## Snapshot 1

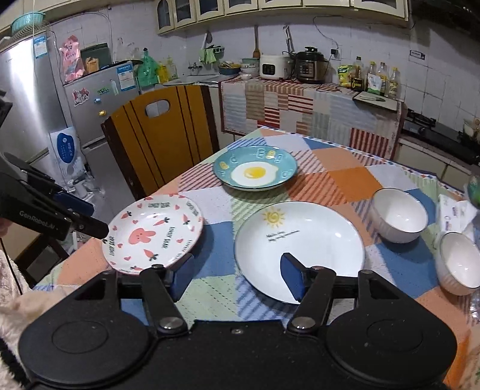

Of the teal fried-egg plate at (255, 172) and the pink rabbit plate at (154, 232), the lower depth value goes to the pink rabbit plate.
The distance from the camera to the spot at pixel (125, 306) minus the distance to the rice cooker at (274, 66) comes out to -113.3cm.
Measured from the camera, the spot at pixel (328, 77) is 143.8cm away.
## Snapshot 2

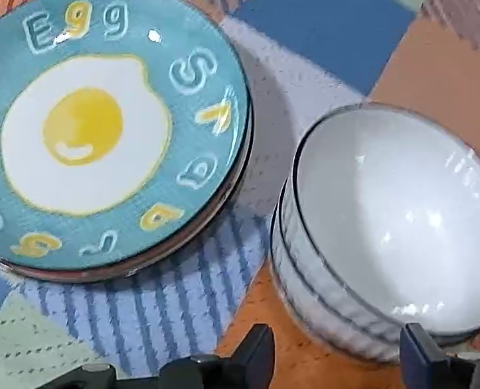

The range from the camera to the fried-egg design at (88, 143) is 29.3cm.
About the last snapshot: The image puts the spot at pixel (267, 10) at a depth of 38.4cm.
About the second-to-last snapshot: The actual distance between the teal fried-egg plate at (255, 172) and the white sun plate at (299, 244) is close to 24.4cm.
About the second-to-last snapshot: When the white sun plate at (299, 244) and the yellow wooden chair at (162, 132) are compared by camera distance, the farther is the yellow wooden chair.
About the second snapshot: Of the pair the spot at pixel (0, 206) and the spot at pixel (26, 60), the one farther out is the spot at pixel (26, 60).
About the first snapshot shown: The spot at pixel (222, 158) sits 56.5cm from the camera.
